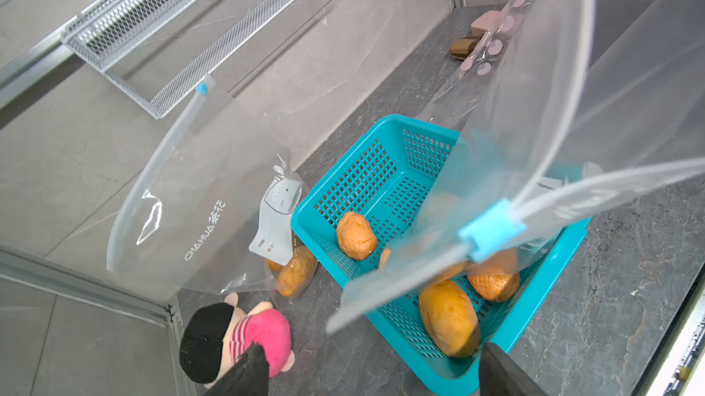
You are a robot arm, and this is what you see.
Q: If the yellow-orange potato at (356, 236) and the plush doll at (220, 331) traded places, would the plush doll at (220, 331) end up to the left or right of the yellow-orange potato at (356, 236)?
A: right
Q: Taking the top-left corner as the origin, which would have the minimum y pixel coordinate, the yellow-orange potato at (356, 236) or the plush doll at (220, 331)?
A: the yellow-orange potato
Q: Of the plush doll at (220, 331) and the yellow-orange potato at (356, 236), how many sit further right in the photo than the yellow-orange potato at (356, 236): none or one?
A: none
